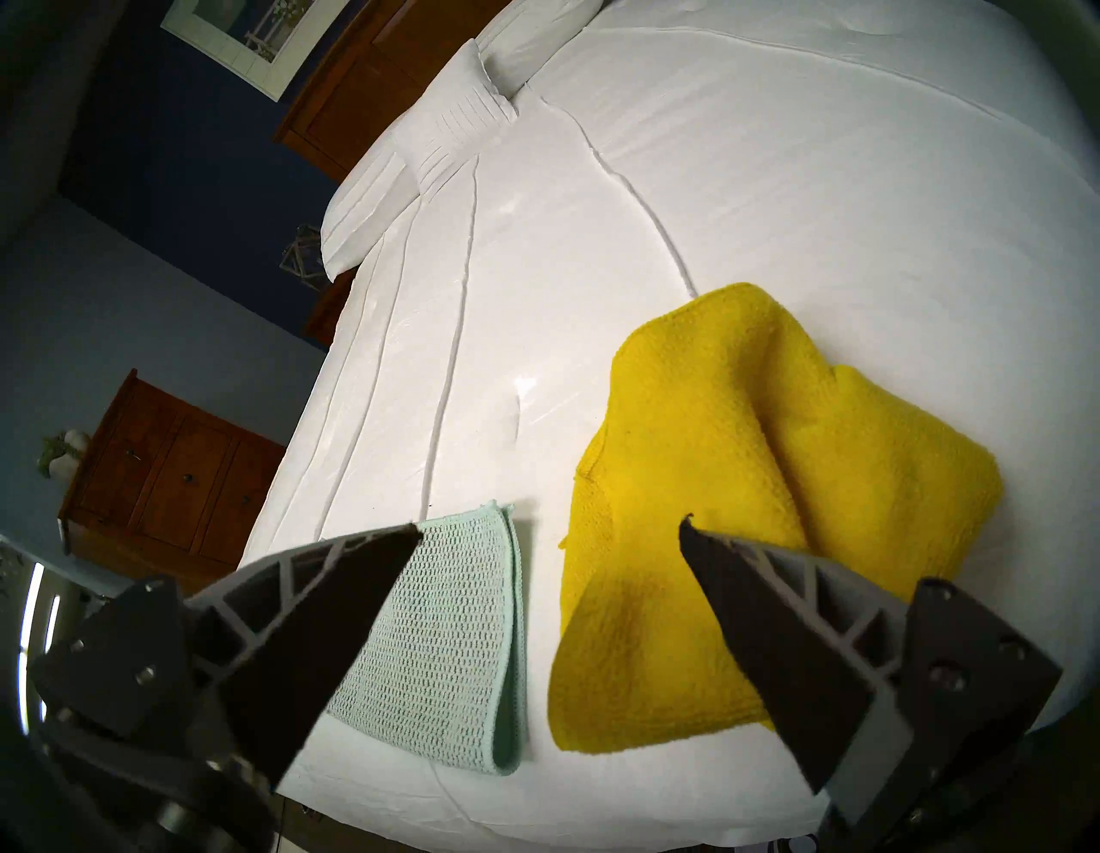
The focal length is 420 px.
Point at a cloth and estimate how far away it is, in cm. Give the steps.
Pixel: (437, 679)
Opposite edges: (416, 753), (509, 507)
Size in the image = √((509 - 416)² + (753 - 507)²) = 263 px
Physical size ≈ 14.3 cm
Depth = focal length × physical size / size in the image = 420 × 14.3 / 263 = 22.8 cm
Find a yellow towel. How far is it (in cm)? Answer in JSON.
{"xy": [731, 424], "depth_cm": 12.5}
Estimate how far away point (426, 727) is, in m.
0.202
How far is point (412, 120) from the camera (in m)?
1.052
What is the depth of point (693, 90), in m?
0.401
